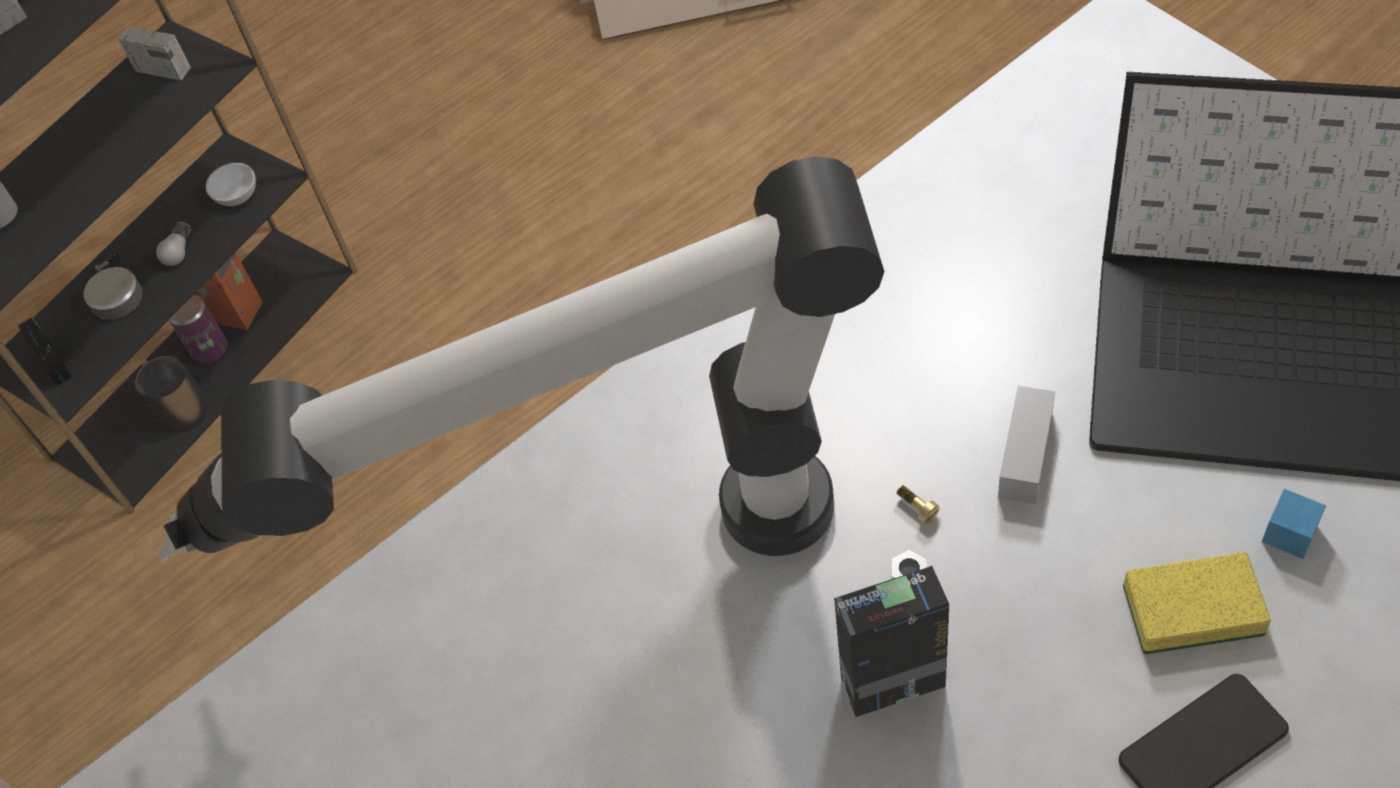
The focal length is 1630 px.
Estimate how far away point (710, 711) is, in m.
1.50
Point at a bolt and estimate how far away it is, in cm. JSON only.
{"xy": [919, 504], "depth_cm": 157.8}
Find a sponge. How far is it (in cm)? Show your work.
Position in the image: (1196, 603)
Edge pixels: (1131, 613), (1260, 593)
Span in pixels = sqrt((1260 - 1131)^2 + (613 - 593)^2) = 131 px
Actual span: about 11.8 cm
Distance = focal length * actual span / span in pixels = 1630 * 11.8 / 131 = 146.8 cm
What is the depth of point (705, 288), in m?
1.25
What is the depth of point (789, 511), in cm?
155.8
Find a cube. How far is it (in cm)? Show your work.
Position in the image: (1293, 523)
Edge pixels: (1282, 549), (1304, 497)
Span in pixels = sqrt((1304 - 1282)^2 + (549 - 497)^2) = 56 px
Actual span: about 5.3 cm
Distance = focal length * actual span / span in pixels = 1630 * 5.3 / 56 = 154.3 cm
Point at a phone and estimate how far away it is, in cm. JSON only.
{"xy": [1206, 739], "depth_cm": 142.7}
